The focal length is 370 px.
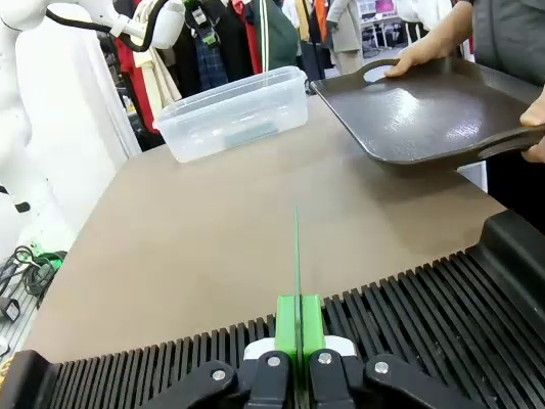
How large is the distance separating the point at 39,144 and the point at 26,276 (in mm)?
1292

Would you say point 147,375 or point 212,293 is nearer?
point 147,375

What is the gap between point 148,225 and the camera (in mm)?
551

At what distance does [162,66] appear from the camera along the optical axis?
177.3 cm

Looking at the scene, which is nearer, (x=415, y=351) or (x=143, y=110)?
(x=415, y=351)

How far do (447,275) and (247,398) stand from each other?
0.226 m

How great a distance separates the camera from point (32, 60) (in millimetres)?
1534

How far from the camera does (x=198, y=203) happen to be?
0.563m

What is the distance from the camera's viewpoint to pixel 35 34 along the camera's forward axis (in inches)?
58.28

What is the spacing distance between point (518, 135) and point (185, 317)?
356 millimetres

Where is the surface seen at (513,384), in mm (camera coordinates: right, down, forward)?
(143, 108, 168)

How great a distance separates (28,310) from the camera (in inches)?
26.48

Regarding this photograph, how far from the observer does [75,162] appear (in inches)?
71.16

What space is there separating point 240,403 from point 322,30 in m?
3.401

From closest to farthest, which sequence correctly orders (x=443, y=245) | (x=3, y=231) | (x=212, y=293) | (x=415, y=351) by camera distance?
(x=415, y=351) → (x=443, y=245) → (x=212, y=293) → (x=3, y=231)

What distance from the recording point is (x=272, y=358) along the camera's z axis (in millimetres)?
107

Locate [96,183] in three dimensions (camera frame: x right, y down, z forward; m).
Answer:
(-0.972, -0.119, 1.881)

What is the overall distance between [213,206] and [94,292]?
21.3 cm

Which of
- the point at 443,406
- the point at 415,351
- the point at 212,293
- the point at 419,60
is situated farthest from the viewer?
the point at 419,60

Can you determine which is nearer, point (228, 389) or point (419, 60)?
point (228, 389)

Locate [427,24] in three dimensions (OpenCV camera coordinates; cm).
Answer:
(93.3, -111.4, 193.1)

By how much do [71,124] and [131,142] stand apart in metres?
0.427

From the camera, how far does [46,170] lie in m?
1.788
